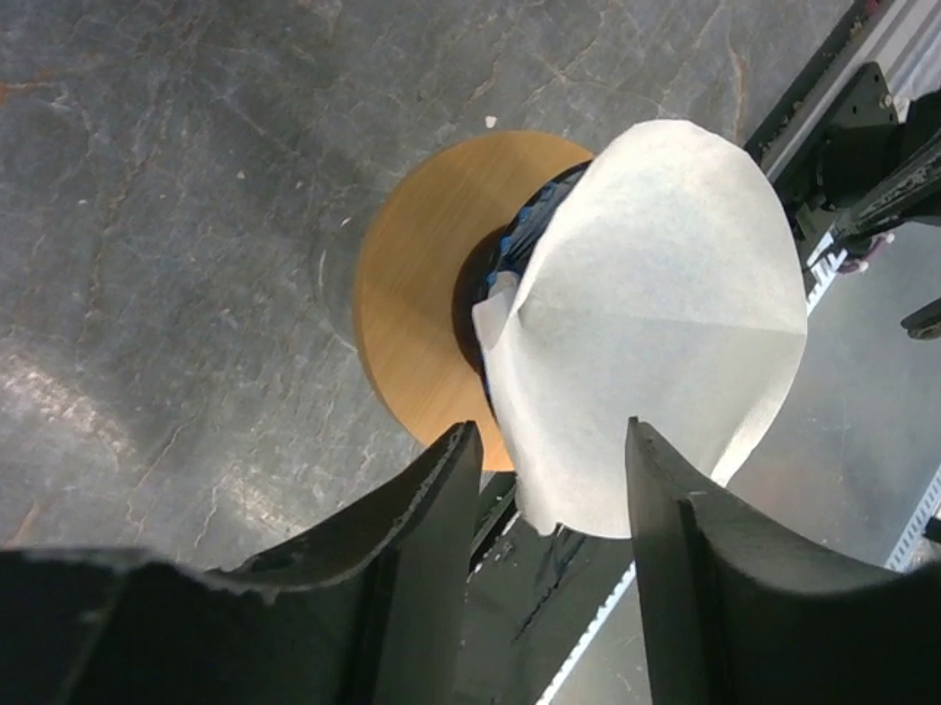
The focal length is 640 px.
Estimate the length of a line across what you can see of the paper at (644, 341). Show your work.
Physical size ~ 10.9 cm
Edges: (518, 497), (770, 186)
Size in pixels = sqrt((770 - 518)**2 + (497 - 186)**2) = 400 px
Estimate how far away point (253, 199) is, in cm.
30.0
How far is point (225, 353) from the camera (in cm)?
30.4
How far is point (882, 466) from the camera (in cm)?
67.1
